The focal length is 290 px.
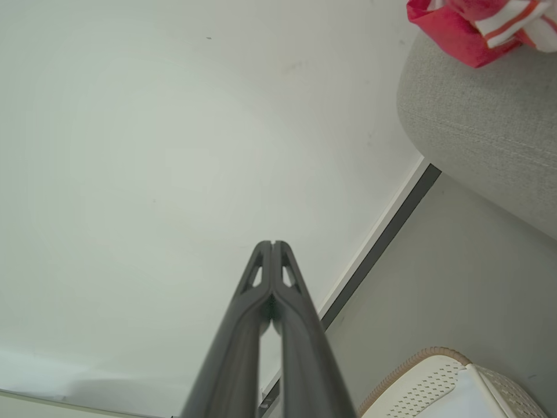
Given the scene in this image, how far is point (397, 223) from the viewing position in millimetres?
742

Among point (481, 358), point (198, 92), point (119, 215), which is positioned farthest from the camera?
point (119, 215)

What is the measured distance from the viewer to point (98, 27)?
0.51 metres

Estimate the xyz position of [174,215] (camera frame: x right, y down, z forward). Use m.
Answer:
(-0.251, 0.015, 0.684)

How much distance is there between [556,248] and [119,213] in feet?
2.79

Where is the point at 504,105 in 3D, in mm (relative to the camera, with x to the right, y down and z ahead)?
(170, -78, 215)

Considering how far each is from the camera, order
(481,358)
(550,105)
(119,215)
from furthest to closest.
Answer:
(119,215) > (481,358) > (550,105)

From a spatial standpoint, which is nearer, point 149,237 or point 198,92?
point 198,92

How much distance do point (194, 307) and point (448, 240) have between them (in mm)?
694

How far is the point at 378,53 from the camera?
0.57 meters

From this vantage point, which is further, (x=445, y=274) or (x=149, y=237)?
(x=149, y=237)

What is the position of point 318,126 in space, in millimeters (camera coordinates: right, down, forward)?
(86, -177, 624)

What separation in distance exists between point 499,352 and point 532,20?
0.51m

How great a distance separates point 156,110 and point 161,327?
63.1cm

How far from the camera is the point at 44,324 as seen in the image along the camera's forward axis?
0.80 m

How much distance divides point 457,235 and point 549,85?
0.49 metres

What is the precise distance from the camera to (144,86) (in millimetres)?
561

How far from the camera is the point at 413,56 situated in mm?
354

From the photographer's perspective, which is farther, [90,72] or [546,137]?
[90,72]

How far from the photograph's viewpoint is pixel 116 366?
908 mm

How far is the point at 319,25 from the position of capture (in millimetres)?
545

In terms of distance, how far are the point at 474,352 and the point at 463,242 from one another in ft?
0.71

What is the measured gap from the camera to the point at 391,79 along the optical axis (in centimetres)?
59.5
